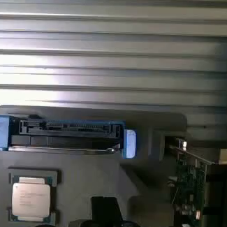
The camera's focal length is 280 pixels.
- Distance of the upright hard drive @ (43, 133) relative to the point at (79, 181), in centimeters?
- 16.2 cm
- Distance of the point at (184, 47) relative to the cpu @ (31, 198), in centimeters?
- 24.1 cm
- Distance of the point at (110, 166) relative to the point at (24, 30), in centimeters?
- 18.4 cm
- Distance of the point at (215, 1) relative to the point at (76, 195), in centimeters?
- 26.9 cm
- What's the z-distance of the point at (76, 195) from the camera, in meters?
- 0.307 m
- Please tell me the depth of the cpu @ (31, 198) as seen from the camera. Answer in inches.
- 11.4 in
